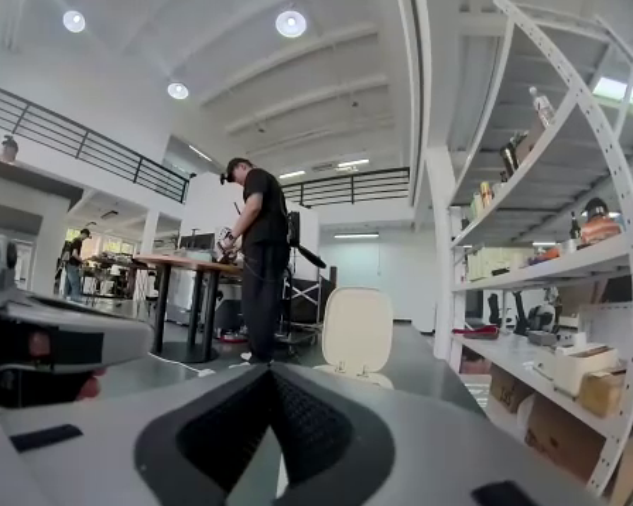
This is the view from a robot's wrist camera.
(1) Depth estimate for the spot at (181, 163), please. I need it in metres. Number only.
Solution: 5.50
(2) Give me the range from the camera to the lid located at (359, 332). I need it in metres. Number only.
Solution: 0.57
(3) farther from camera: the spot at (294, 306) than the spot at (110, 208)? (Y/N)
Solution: N.
